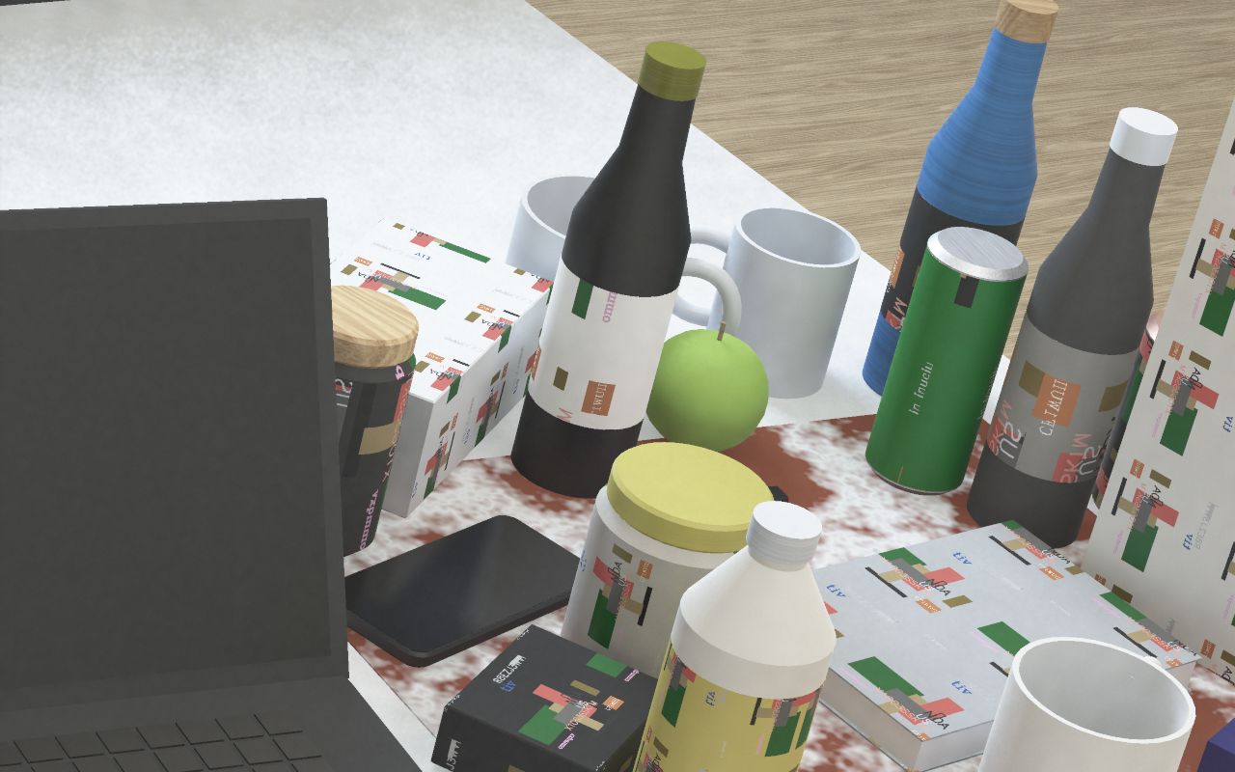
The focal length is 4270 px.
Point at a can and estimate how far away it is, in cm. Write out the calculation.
Pixel: (946, 360)
Edge pixels: (907, 491), (985, 231)
Size in pixels = √((985 − 907)² + (491 − 231)²) = 271 px
Physical size ≈ 14.1 cm
Depth = focal length × physical size / size in pixels = 4270 × 14.1 / 271 = 222.2 cm
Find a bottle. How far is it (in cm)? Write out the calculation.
Pixel: (614, 290)
Edge pixels: (562, 495), (678, 43)
Size in pixels = √((678 − 562)² + (495 − 43)²) = 467 px
Physical size ≈ 23.6 cm
Depth = focal length × physical size / size in pixels = 4270 × 23.6 / 467 = 215.8 cm
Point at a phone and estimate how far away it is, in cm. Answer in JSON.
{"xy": [459, 591], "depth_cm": 200.2}
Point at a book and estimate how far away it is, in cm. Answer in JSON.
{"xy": [961, 636], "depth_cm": 205.1}
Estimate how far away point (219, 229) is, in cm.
187.3
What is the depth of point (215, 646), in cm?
187.3
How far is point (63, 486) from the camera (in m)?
1.833
